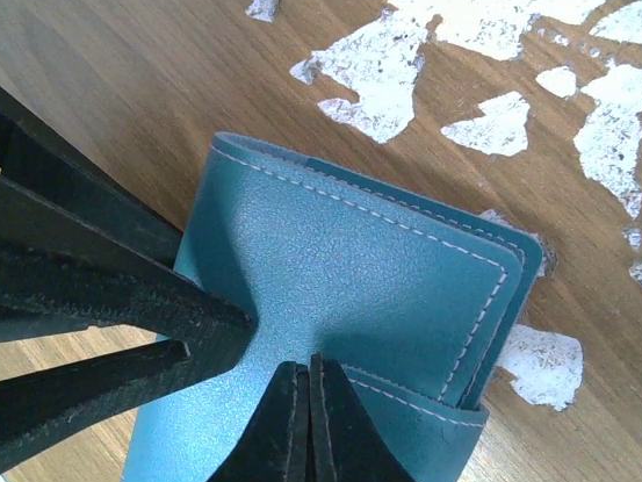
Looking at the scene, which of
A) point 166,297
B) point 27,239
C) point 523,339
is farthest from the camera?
point 523,339

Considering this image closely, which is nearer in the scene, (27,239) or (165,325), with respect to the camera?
(27,239)

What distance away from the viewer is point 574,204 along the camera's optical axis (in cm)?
9.9

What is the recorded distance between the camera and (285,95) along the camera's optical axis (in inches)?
4.51

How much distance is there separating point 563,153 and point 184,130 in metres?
0.095

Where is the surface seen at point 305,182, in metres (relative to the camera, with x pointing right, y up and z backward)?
(-0.003, 0.012, -0.095)

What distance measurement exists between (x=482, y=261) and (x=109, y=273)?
66mm

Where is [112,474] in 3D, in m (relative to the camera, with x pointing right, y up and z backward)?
(-0.070, -0.078, -0.150)

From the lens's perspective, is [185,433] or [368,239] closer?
[368,239]

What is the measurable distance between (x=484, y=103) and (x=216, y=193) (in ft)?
0.208

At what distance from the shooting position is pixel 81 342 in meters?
0.147

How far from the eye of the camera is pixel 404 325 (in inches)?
3.69

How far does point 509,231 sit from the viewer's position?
0.320ft

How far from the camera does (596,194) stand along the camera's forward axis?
0.321 ft

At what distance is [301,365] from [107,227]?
55mm

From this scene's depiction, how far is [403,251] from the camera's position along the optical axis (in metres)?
0.091

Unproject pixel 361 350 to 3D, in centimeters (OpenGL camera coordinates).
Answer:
(0.9, -2.3, -9.8)

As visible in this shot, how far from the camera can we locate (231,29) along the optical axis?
0.381 feet

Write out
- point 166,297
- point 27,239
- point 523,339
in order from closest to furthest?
point 27,239 < point 166,297 < point 523,339

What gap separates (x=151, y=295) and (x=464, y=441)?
7.0cm

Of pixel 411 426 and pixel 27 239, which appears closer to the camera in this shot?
pixel 27 239

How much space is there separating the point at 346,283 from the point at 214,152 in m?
0.041

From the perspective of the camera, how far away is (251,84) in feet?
0.383
